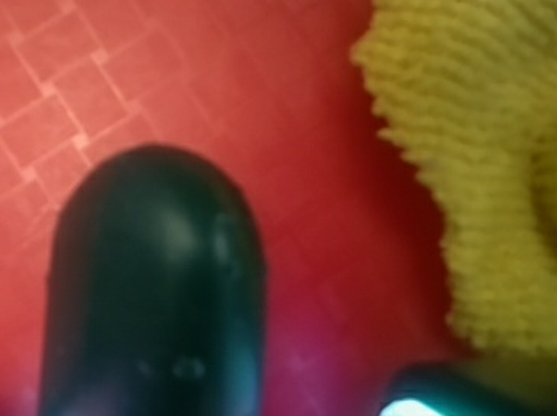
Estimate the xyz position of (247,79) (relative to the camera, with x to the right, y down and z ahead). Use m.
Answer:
(-0.004, -0.017, 0.070)

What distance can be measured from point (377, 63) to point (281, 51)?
1.5cm

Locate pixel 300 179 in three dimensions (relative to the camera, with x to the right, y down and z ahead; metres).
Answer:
(0.003, -0.004, 0.071)

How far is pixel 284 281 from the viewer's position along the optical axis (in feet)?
0.23

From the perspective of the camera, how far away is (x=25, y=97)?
6.4 centimetres

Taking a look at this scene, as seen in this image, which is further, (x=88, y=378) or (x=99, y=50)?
(x=99, y=50)

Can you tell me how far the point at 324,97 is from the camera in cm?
7.3

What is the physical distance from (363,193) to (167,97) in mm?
29

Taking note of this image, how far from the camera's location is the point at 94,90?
66 millimetres

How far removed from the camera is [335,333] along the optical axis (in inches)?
2.79

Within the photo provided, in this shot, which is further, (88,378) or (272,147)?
(272,147)

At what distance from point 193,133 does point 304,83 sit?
0.055 ft

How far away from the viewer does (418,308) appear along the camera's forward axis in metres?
0.07

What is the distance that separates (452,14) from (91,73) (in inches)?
1.72

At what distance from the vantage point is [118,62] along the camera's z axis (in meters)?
0.07

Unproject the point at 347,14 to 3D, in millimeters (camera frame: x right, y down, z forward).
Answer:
(9, -26, 74)

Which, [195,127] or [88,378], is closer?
[88,378]

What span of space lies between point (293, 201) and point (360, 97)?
0.02 meters

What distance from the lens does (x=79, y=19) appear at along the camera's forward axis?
66 mm

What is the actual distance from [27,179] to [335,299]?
0.04 m

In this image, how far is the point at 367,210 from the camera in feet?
0.24
